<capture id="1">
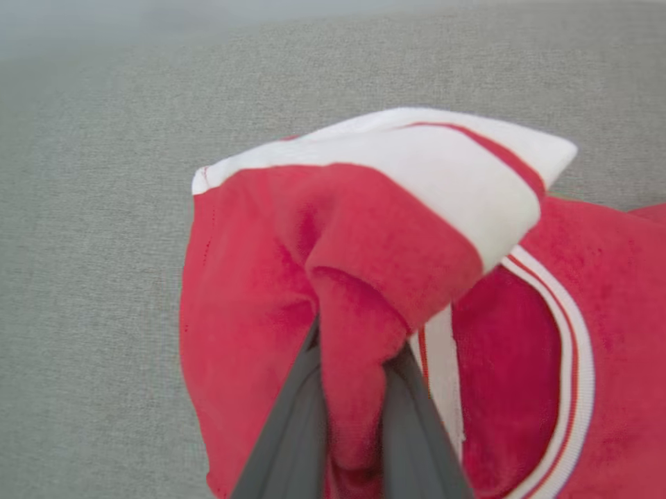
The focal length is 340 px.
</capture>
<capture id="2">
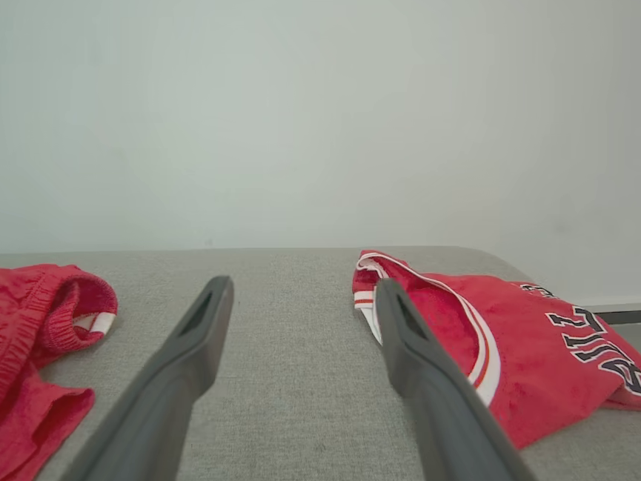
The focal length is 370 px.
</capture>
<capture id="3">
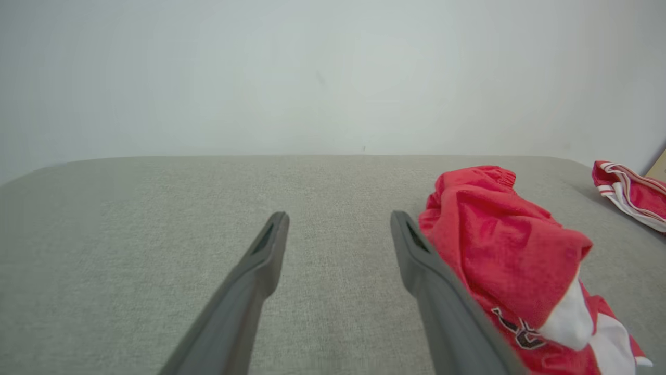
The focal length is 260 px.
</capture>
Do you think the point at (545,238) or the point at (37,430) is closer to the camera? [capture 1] The point at (545,238).
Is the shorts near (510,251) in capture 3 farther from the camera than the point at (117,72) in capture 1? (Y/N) N.
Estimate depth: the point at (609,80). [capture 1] Approximately 20.3 cm.
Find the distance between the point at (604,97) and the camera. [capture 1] Approximately 19.8 cm.
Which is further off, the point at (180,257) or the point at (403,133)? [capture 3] The point at (403,133).
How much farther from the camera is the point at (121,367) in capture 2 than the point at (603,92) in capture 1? 5.1 cm.
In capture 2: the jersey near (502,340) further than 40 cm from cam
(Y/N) N.
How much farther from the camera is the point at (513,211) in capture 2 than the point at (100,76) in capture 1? 46.7 cm.
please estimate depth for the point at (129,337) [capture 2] Approximately 28.0 cm.
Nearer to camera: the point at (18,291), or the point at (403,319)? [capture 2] The point at (403,319).
